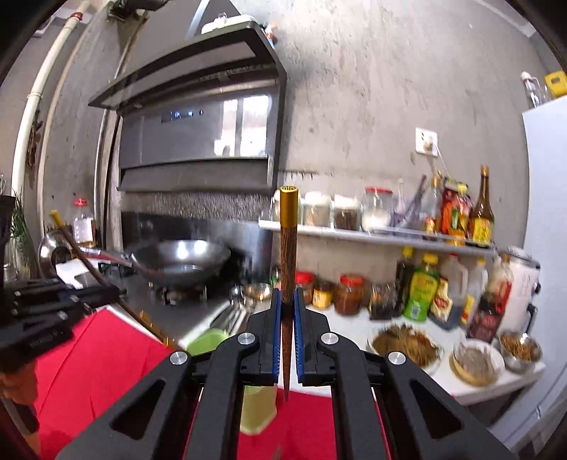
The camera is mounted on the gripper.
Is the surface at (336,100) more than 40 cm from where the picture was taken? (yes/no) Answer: yes
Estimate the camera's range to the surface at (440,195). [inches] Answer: around 21.4 in
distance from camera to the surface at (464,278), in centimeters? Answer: around 53.3 cm
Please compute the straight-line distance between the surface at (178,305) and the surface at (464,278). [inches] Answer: around 37.3 in
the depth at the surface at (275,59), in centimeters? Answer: around 50.7 cm
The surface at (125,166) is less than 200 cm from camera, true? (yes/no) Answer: yes
